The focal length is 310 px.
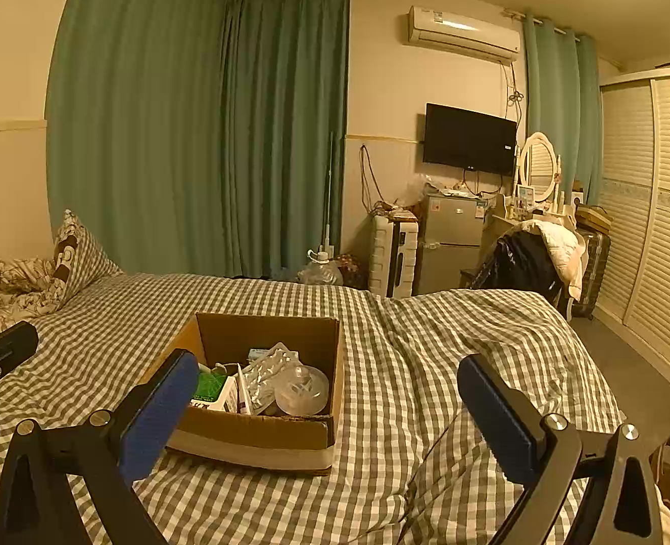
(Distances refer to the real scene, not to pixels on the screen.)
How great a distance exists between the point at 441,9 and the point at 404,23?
34.4 cm

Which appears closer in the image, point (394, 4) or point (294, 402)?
point (294, 402)

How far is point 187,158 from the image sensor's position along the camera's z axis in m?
1.575

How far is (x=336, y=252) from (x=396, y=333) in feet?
5.735

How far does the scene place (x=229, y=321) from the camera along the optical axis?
1.371 feet

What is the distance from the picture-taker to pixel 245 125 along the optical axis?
6.635 feet

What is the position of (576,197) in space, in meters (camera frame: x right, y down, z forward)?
(1.941, -0.584, 1.898)

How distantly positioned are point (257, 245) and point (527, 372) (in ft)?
7.051

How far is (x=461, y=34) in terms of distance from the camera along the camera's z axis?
60.88 inches

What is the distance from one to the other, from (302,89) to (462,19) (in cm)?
128.1

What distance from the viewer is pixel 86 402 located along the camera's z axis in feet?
1.089

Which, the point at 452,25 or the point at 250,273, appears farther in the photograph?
the point at 250,273

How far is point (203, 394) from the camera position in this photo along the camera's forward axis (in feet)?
0.991

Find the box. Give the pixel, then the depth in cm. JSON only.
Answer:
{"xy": [253, 434], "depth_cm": 25.8}

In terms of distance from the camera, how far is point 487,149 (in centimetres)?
189.3

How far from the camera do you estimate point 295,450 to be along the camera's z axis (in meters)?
0.268

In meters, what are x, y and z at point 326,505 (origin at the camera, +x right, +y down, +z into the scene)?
(-0.008, 0.246, 0.262)

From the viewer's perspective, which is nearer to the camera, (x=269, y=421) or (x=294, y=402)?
(x=269, y=421)
